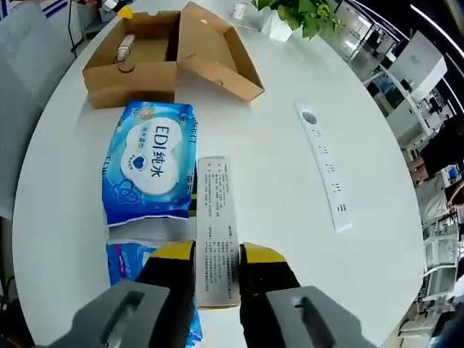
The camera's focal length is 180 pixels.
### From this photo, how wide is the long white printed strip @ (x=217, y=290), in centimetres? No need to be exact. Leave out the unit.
3

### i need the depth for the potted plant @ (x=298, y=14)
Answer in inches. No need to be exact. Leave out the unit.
16

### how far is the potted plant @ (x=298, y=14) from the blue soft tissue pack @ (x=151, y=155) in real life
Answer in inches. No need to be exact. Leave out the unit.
25

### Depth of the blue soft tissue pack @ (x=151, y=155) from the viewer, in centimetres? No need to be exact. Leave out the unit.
21

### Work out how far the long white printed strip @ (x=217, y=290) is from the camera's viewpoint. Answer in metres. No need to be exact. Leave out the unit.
0.09

